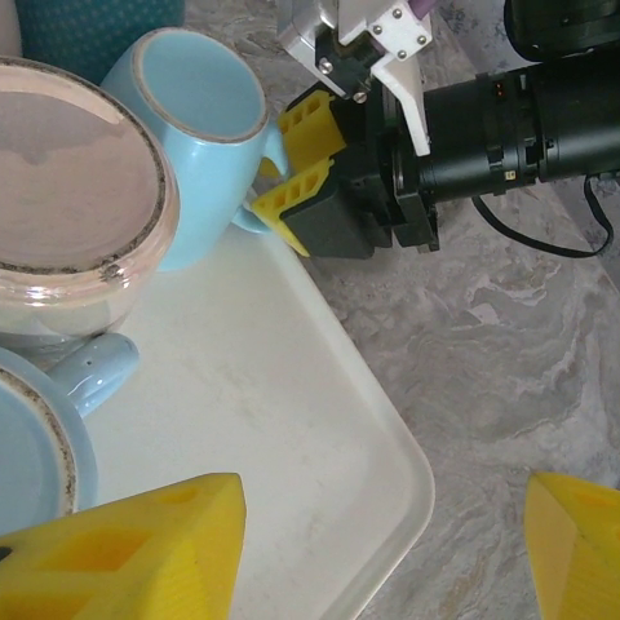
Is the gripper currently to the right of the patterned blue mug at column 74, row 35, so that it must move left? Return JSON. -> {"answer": true}
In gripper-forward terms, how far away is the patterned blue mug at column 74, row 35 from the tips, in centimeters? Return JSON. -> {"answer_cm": 18.7}
